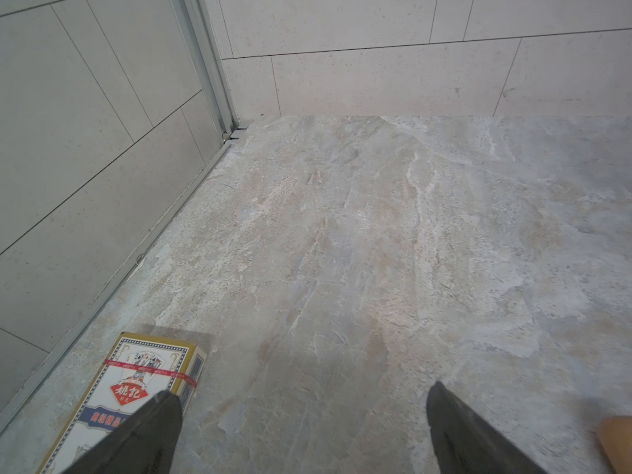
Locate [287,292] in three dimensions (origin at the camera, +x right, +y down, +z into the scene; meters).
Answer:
(-0.023, 0.041, 0.202)

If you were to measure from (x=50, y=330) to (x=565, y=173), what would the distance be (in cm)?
49.9

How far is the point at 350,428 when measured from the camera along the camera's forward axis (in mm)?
142

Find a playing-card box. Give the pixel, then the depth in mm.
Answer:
(133, 394), 148 mm

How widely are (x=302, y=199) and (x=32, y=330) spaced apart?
267 mm

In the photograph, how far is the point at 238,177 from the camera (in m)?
0.317

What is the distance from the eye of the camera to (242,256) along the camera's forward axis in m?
0.231

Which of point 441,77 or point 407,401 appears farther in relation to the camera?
point 441,77

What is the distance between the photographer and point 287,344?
176 millimetres

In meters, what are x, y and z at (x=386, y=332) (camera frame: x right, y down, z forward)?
(0.046, 0.060, 0.176)

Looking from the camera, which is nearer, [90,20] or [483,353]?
[483,353]

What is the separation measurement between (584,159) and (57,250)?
505mm

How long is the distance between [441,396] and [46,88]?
336 mm

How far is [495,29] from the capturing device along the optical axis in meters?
0.323

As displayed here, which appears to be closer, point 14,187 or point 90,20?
point 14,187

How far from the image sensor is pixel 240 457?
0.137 metres

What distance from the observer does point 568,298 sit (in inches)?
7.15

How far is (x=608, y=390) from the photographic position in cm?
14.6
